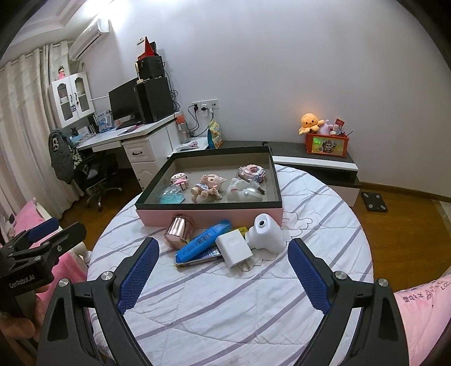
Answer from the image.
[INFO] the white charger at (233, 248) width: 0.043 metres
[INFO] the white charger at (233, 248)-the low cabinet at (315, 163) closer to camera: The white charger
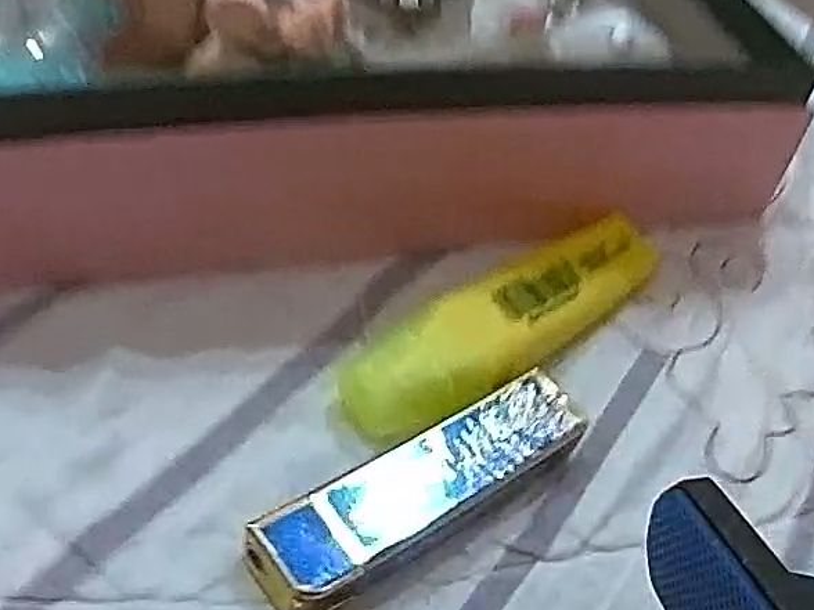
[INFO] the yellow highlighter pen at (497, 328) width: 0.026 metres
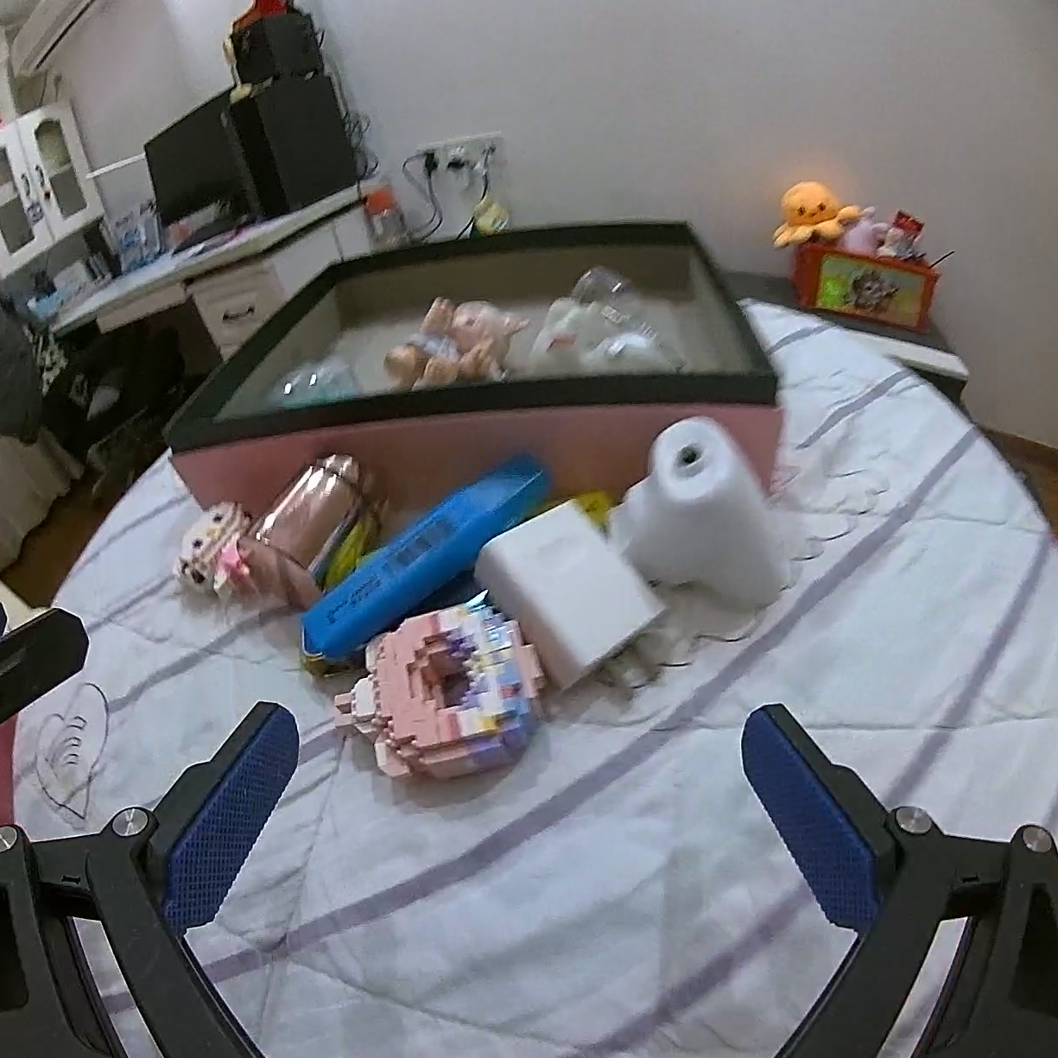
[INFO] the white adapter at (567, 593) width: 0.042 metres
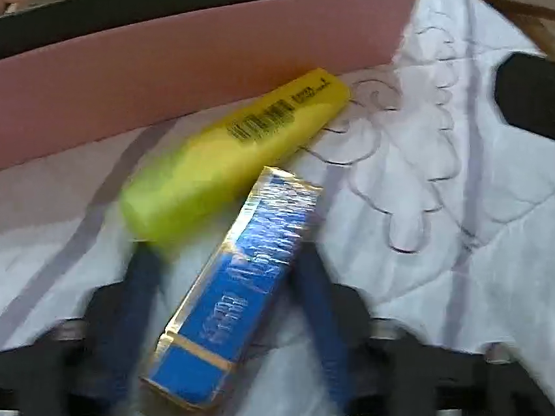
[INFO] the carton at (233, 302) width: 0.020 metres
